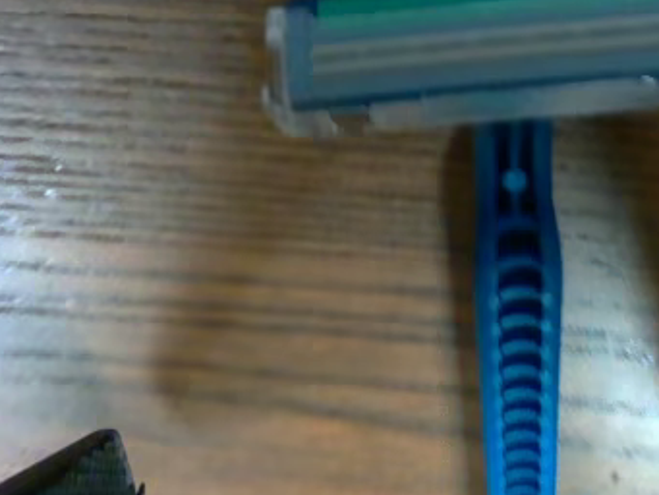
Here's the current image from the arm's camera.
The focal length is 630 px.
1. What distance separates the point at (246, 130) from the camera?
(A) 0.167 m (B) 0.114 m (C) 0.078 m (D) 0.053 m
C
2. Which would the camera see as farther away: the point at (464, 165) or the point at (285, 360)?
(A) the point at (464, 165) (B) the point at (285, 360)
B
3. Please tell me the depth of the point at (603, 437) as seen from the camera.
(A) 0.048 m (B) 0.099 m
B
